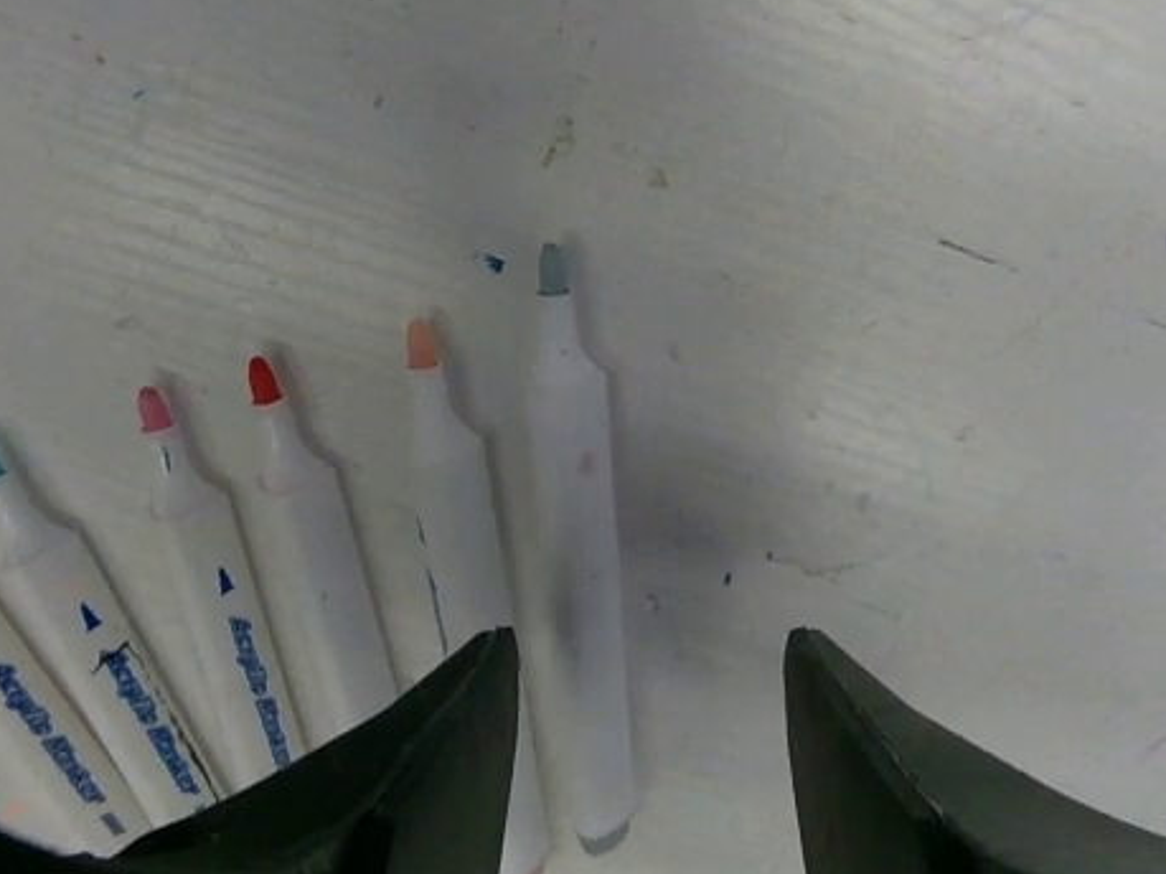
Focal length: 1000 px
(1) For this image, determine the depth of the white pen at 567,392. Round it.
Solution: 6 inches
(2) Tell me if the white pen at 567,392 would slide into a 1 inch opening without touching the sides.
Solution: yes
